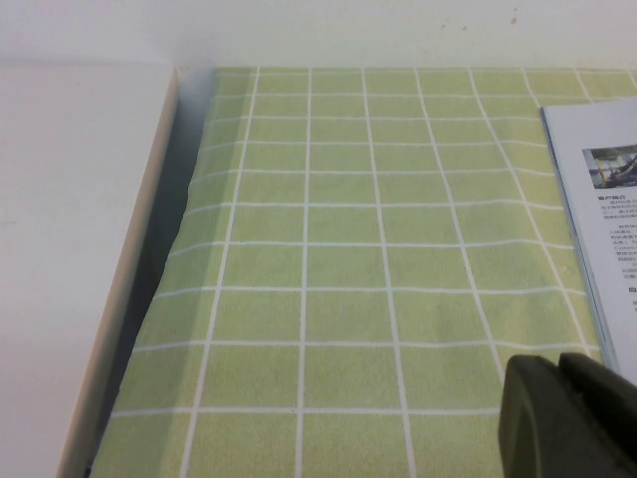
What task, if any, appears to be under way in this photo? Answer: No clear task is going on; the gripper is just over a mostly empty surface.
Is the point at column 431, row 134 nearer to the camera than the point at column 89, row 38, or the other way round? Answer: point at column 431, row 134
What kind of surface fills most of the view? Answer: A green cloth with white grid lines
Find the distance between the point at column 348, row 329 and the camera. Measure in cm. Leave out the unit. Answer: 32.5
What distance separates the tablecloth seen at column 329, row 260 from the camera (cm)? Leave out the unit. Answer: 36.7
Is the point at column 63, row 57 or is the spot seen at column 71, row 249 the farther one from the camera? Answer: point at column 63, row 57
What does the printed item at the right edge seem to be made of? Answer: Paper
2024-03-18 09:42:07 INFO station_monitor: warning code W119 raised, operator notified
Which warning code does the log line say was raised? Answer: W119
